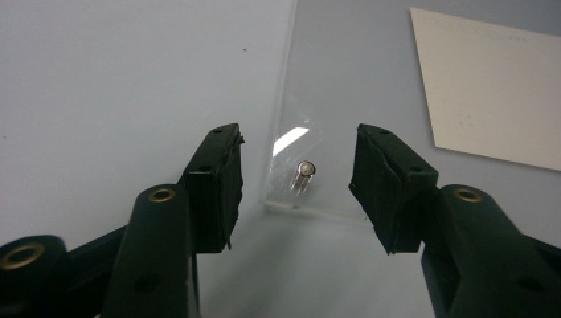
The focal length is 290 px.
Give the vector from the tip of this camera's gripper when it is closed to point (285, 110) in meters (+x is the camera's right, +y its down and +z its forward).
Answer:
(-0.002, -0.022, 0.052)

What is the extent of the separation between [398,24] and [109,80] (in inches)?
7.93

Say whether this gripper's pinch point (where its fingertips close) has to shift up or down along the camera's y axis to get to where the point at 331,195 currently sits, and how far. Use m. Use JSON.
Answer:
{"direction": "down", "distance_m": 0.022}

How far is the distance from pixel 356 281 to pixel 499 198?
0.299 feet

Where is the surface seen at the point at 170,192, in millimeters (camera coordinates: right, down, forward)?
(-29, 9, 75)

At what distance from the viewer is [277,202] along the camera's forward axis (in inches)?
5.21

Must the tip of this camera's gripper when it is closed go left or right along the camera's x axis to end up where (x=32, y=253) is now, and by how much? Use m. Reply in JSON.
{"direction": "left", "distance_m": 0.052}

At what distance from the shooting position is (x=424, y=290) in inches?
4.70

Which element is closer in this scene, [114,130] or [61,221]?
[61,221]

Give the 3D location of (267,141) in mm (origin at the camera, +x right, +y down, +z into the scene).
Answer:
(-7, -9, 148)

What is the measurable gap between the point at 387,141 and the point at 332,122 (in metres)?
0.068

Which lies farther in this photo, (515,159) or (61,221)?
(515,159)

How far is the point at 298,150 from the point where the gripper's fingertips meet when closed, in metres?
0.040

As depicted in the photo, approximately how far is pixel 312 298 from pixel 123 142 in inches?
4.42

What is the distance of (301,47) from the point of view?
189 mm

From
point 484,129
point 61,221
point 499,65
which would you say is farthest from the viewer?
point 499,65

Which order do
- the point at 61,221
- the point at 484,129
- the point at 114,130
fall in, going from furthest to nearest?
the point at 484,129 > the point at 114,130 > the point at 61,221

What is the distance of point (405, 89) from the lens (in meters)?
0.179

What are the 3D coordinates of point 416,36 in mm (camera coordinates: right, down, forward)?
(99, -90, 209)

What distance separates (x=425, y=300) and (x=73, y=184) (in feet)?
0.519

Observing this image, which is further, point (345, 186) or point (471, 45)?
point (471, 45)

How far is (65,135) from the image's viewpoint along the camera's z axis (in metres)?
0.137

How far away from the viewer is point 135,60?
167mm

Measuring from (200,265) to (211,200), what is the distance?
52mm

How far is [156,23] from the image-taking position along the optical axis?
0.186 meters

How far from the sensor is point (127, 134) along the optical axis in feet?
0.464

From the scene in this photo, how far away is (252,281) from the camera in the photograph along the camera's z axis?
0.374ft
